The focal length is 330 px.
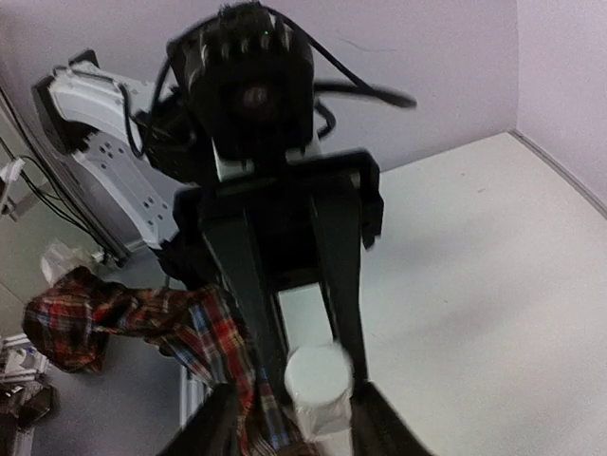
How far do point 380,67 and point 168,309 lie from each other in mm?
600

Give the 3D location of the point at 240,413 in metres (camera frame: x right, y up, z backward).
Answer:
(-0.074, -0.241, -0.377)

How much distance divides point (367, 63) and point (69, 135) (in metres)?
0.515

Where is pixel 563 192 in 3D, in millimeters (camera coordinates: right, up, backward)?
(523, 72, -490)

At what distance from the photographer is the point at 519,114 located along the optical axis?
0.650 meters

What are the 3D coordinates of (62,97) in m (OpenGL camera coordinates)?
(-0.269, 0.151, -0.288)

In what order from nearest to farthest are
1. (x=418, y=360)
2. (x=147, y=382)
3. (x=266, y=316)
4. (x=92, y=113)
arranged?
(x=266, y=316), (x=92, y=113), (x=418, y=360), (x=147, y=382)

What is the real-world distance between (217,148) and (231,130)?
0.011m

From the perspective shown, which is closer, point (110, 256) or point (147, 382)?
point (147, 382)

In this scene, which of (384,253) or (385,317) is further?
(384,253)

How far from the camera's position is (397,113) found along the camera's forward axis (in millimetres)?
631

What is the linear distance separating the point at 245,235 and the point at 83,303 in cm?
59.6

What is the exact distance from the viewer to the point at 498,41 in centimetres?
53.6

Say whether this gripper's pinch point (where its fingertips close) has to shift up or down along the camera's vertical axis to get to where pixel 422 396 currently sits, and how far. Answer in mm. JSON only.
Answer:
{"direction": "down", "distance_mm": 162}

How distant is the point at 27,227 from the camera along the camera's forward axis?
756mm

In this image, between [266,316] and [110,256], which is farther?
[110,256]

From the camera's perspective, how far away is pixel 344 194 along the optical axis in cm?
14.0

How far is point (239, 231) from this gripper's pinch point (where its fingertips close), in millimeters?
68

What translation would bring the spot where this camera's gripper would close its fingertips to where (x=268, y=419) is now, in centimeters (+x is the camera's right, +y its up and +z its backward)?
(-3.7, -18.8, -27.0)

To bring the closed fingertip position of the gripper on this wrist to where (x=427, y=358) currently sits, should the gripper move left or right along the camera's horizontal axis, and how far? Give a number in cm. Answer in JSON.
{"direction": "right", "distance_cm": 17.3}

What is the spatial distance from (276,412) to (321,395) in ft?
1.157

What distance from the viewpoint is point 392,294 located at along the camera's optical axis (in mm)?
483

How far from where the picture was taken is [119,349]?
561 mm

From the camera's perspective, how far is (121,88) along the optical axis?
279 millimetres

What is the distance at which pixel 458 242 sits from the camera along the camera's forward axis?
1.659 feet

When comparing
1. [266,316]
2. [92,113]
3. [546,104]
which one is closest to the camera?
[266,316]

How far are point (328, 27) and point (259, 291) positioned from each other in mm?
543
